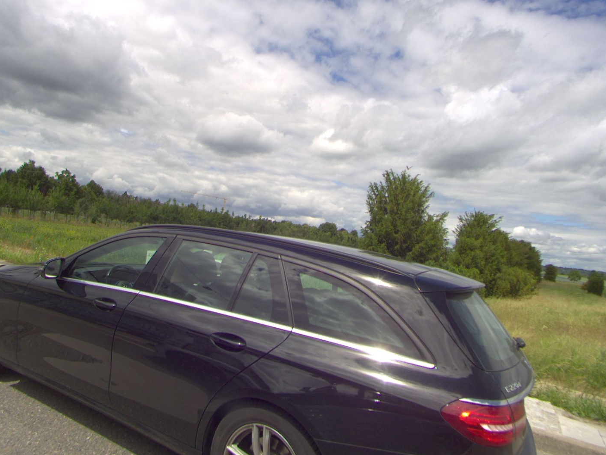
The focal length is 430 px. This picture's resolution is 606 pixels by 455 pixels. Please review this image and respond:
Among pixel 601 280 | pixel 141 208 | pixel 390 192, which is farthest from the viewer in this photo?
pixel 141 208

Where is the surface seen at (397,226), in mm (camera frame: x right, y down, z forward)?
(3420, -34, 15816)

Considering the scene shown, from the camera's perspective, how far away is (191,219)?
75.5 m

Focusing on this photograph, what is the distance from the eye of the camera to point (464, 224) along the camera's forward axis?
101 feet

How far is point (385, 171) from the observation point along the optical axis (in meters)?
16.5

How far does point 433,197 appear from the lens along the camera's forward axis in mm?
16600

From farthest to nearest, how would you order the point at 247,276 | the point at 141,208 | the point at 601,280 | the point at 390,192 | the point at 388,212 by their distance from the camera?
the point at 141,208 → the point at 601,280 → the point at 388,212 → the point at 390,192 → the point at 247,276

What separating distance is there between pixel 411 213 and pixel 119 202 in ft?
184

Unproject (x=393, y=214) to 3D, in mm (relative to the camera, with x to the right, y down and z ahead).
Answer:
(3256, -451, 15747)

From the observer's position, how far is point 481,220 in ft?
99.5

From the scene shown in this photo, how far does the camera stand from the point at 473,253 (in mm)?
27082

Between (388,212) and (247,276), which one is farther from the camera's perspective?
(388,212)

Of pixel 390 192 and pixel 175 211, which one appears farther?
pixel 175 211

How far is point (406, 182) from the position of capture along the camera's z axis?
650 inches

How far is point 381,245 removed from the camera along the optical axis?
16.0 m

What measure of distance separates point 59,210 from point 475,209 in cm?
5696

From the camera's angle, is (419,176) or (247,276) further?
(419,176)

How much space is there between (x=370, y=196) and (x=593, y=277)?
53.7 m

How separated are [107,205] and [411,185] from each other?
58.3 m

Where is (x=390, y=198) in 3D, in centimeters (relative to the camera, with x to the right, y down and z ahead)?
(320, -102, 1608)

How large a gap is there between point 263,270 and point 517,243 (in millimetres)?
52496

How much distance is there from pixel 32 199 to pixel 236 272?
5310cm

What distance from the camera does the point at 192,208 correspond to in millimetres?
75386
